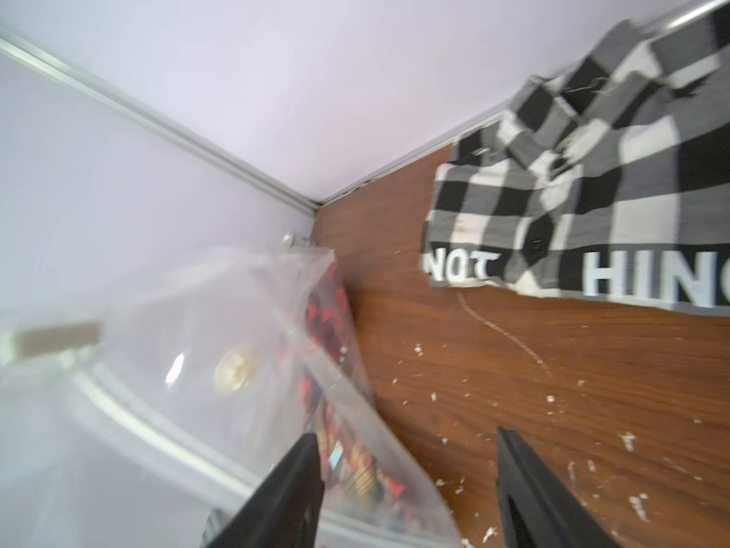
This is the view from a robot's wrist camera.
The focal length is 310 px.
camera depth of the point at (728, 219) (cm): 17.9
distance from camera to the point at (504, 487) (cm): 8.7
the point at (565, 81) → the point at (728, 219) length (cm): 20.9
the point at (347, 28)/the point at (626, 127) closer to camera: point at (626, 127)
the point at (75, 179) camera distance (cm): 63.3
